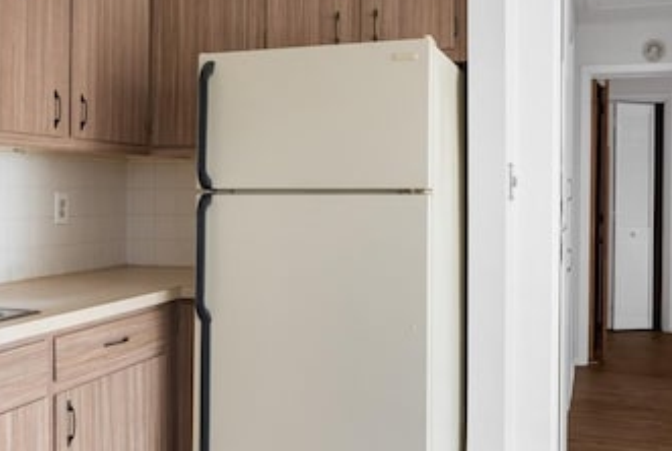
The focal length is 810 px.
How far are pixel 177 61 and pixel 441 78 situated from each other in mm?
1202

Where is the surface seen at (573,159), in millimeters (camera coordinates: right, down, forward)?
(1569, -438, 5355)

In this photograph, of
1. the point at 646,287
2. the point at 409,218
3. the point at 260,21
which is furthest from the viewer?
the point at 646,287

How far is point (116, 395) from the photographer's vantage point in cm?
255

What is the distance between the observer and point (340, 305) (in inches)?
98.6

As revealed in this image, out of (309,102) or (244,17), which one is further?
(244,17)

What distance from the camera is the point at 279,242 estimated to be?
2553 mm

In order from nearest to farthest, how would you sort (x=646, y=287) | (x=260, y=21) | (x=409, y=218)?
(x=409, y=218) → (x=260, y=21) → (x=646, y=287)

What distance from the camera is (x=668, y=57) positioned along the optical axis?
5.59 metres

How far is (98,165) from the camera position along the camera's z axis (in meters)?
3.44

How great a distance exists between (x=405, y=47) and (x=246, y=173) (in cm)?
64

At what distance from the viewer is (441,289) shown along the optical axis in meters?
2.55

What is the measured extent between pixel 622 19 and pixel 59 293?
14.7 feet

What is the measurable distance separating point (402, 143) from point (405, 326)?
550 mm

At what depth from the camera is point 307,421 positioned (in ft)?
8.35

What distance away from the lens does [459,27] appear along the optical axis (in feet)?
9.19

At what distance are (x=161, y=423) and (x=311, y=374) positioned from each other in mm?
634

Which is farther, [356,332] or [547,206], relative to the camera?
[547,206]

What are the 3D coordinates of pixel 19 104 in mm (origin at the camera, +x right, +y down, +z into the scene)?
(-1013, -387, 2549)

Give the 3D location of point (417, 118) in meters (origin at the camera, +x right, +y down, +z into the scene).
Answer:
(0.24, -0.32, 2.39)

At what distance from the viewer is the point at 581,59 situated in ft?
18.9

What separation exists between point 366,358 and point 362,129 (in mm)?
702

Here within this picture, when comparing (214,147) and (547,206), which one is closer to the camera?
(214,147)
